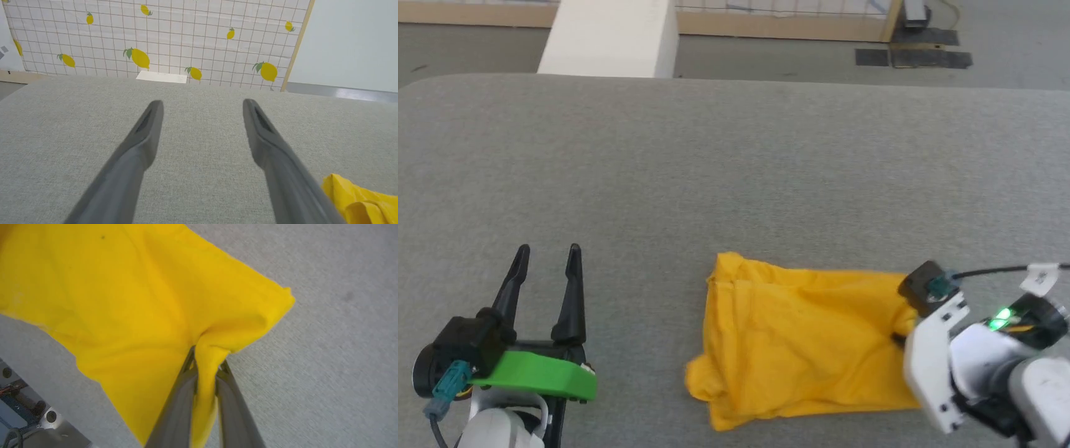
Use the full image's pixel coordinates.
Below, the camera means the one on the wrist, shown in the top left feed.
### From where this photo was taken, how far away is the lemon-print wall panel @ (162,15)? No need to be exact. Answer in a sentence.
The z-distance from the camera to the lemon-print wall panel @ (162,15) is 79 centimetres.

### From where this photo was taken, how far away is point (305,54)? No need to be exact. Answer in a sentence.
The z-distance from the camera to point (305,54) is 106 centimetres.

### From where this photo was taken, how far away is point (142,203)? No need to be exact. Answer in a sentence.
The z-distance from the camera to point (142,203) is 20 centimetres.

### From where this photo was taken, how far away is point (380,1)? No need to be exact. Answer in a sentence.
The z-distance from the camera to point (380,1) is 90 centimetres.

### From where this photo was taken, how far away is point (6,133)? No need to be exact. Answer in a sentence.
The z-distance from the camera to point (6,133) is 26 centimetres.

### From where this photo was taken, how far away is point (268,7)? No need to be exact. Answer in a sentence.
The z-distance from the camera to point (268,7) is 76 centimetres.

